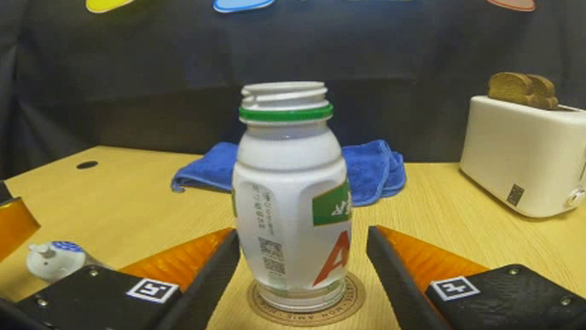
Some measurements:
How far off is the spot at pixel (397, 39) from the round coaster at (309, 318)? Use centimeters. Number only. 43
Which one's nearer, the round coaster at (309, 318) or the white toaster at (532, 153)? round coaster
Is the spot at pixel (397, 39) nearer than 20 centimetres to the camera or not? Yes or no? No.
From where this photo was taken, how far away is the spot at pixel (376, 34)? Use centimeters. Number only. 38
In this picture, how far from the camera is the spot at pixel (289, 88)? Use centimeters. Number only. 10
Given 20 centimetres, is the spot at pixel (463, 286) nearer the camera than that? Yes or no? Yes.
